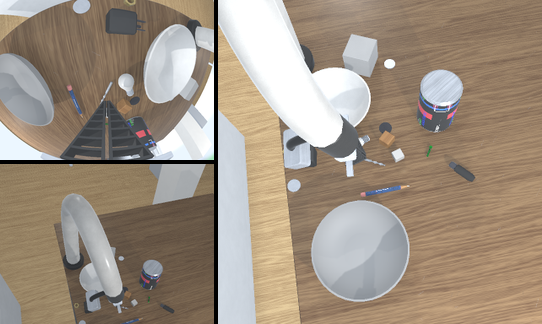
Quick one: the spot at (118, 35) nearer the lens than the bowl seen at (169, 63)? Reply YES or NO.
YES

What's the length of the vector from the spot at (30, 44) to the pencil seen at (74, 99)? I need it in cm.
13.1 cm

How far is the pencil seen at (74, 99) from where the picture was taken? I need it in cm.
15.1 cm

